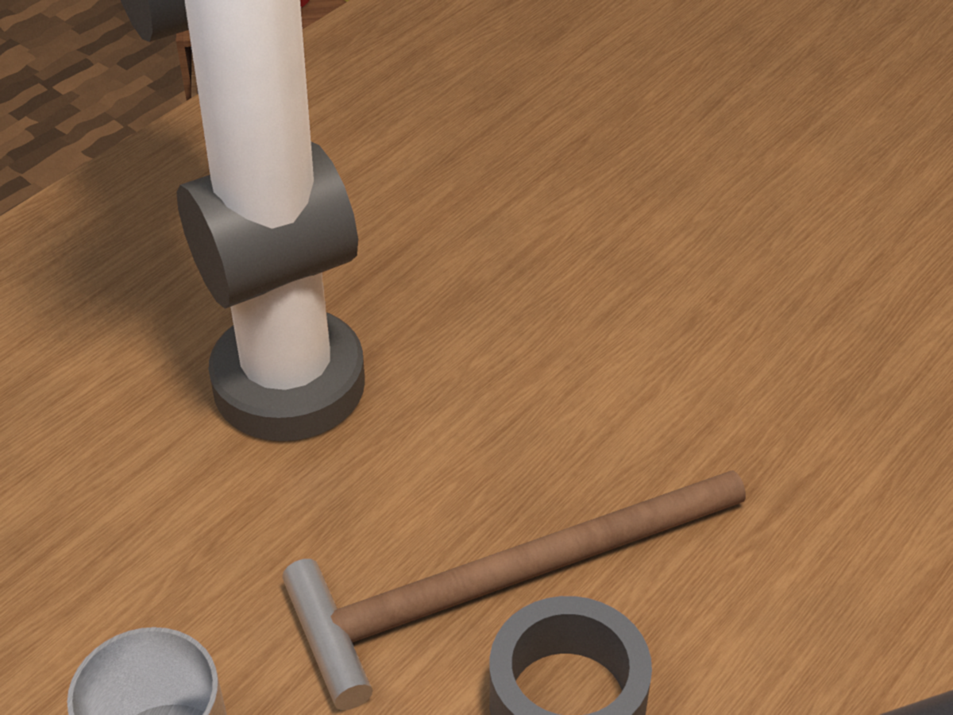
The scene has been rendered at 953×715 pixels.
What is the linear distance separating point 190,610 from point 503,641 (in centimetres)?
23.1

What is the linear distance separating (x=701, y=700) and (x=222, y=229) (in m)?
0.451

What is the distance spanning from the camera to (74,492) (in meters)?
1.125

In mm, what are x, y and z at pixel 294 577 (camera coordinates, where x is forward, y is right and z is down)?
(1041, -126, 152)

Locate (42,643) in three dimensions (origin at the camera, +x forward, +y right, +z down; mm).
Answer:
(1033, -299, 197)

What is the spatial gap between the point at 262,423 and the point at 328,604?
0.177m

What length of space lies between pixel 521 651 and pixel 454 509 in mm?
150

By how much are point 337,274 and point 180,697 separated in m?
0.429

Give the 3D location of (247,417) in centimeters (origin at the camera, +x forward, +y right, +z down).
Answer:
(114.3, -17.5, 4.6)

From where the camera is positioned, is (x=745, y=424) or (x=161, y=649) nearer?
(x=161, y=649)

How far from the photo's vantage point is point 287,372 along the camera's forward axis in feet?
3.730

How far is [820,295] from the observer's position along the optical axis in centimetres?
126.9

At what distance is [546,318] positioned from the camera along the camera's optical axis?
4.105ft

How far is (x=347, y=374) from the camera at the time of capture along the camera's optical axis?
116.0 centimetres

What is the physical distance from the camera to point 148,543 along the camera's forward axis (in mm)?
1092

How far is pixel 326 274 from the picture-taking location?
1.290 m

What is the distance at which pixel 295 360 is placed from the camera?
1130 mm

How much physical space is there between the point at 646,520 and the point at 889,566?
0.581ft

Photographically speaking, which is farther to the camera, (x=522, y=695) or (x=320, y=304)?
(x=320, y=304)

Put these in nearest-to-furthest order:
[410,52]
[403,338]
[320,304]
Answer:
[320,304]
[403,338]
[410,52]

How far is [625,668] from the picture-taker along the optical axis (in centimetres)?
98.4

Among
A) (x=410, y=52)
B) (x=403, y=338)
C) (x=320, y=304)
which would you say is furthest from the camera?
(x=410, y=52)

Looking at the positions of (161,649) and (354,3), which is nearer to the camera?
(161,649)
